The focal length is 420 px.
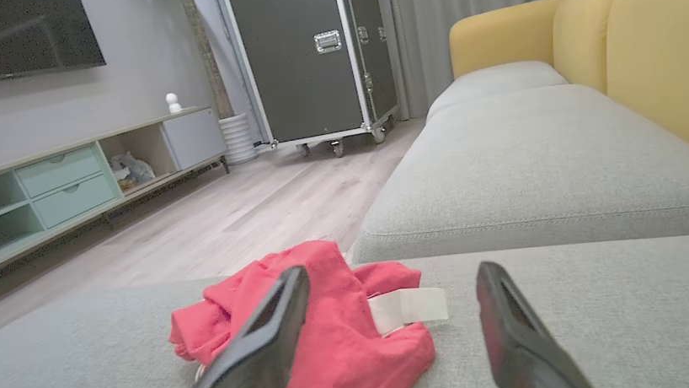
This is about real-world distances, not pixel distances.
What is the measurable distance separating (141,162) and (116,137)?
9.10 inches

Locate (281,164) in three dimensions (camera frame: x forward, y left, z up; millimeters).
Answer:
(3005, 432, 194)

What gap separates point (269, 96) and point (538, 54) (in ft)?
5.441

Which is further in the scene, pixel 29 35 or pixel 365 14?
pixel 365 14

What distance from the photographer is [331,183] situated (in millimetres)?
2225

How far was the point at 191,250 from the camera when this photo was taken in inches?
70.29

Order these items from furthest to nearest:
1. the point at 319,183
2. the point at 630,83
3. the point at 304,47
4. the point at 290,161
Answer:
the point at 290,161 > the point at 304,47 > the point at 319,183 > the point at 630,83

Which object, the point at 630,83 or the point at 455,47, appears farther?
the point at 455,47

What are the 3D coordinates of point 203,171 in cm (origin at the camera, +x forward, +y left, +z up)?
(342.8, 109.9, 16.3)

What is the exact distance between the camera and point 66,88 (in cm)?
254.2

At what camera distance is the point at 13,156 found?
223.0cm

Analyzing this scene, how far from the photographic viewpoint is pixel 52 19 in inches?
96.69

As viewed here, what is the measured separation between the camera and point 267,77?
2766 millimetres

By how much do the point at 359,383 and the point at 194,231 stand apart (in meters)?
1.918

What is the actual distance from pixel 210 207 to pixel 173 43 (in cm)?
161.4

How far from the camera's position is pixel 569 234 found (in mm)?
519

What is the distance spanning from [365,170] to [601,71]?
1218 mm

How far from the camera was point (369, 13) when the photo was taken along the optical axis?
2.942 metres

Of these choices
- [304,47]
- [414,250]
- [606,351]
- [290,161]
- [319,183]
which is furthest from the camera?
[290,161]

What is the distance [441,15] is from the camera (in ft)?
10.877

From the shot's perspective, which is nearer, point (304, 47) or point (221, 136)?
point (304, 47)

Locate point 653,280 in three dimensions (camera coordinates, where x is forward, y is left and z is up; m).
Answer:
(0.289, -0.236, -0.065)

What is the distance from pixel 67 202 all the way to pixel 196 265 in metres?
0.897
